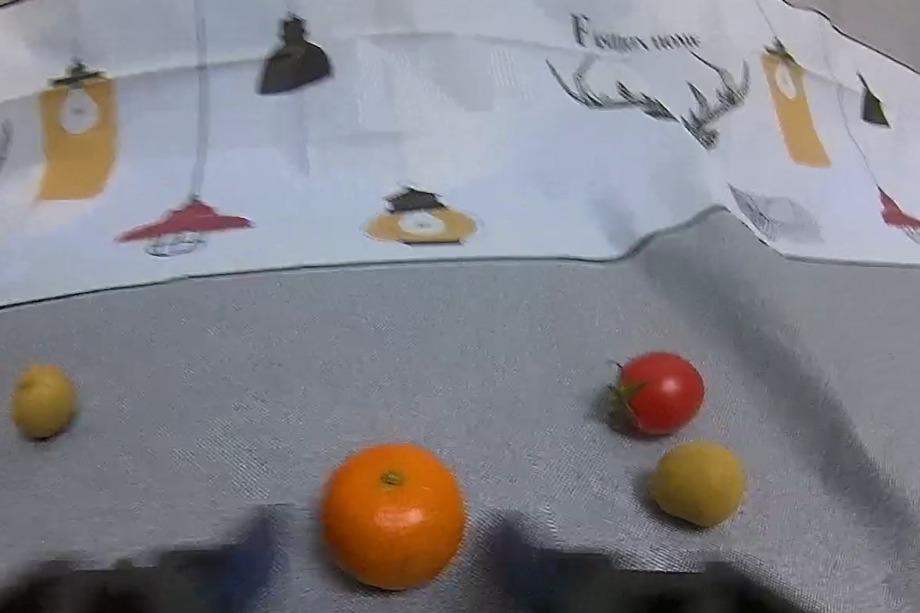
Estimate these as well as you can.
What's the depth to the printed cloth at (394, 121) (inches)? 15.0
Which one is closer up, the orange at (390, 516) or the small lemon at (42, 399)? orange
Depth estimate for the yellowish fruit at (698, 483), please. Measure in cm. 15.9
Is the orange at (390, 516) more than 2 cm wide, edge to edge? yes
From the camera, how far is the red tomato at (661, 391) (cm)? 18.4
